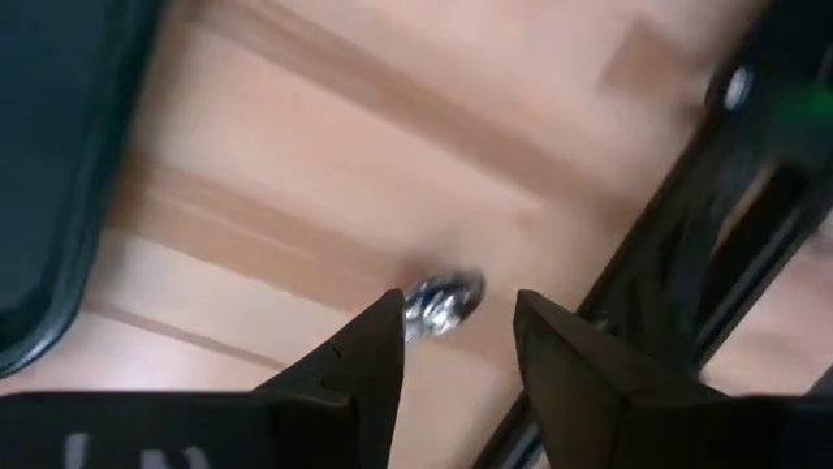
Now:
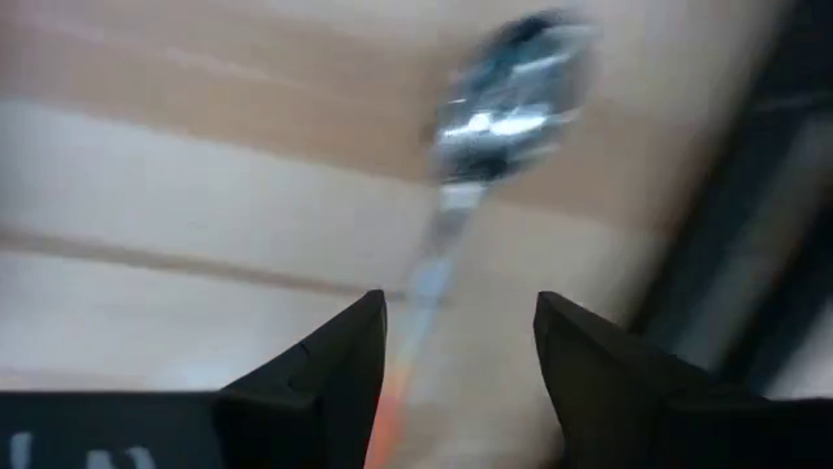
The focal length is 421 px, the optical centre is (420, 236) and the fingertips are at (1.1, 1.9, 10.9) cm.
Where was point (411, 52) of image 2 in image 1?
[394, 261]
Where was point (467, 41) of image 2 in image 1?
[427, 260]
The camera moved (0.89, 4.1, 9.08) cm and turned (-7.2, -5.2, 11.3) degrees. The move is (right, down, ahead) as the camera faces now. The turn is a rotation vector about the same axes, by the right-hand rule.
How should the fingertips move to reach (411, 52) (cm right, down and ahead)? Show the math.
Match in image 1: (394, 261)
Lens distortion: small
Corrected for the turn = (394, 261) rotated by (7.2, 5.2, -11.3) degrees = (432, 209)
Shift in y = 209 - 52 = 157 px
Pixels from centre = 209 - 236 = -27 px
Depth = (focal length · move down - pixels from centre · move ahead) / shift = (421 · 4.1 - (-27) · 9.08) / 157 = (1726.1 - (-245.16)) / 157 = 1971.26 / 157 = 12.6 cm
Right of the camera = (x - centre x) · depth / focal length = (411 - 420) · 12.6 / 421 = -0.3 cm
Down from the camera = (y - centre y) · depth / focal length = (52 - 236) · 12.6 / 421 = -5.5 cm
Offset = (right, down, depth) - fingertips = (-0.3, -5.5, 12.6) - (1.1, 1.9, 10.9) = (-1.4, -7.4, 1.7) cm
Is that point where the fingertips would close? no
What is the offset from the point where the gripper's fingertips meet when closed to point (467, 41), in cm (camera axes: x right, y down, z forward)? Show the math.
Match in image 1: (427, 260)
Lens distortion: small
Corrected for the turn = (427, 260) rotated by (7.2, 5.2, -11.3) degrees = (465, 202)
Shift in y = 202 - 41 = 161 px
Pixels from centre = 202 - 236 = -34 px
Depth = (focal length · move down - pixels from centre · move ahead) / shift = (421 · 4.1 - (-34) · 9.08) / 161 = (1726.1 - (-308.72)) / 161 = 2034.82 / 161 = 12.6 cm
Right of the camera = (x - centre x) · depth / focal length = (467 - 420) · 12.6 / 421 = 1.4 cm
Down from the camera = (y - centre y) · depth / focal length = (41 - 236) · 12.6 / 421 = -5.8 cm
Offset = (right, down, depth) - fingertips = (1.4, -5.8, 12.6) - (1.1, 1.9, 10.9) = (0.3, -7.7, 1.7) cm
Is that point where the fingertips would close? no
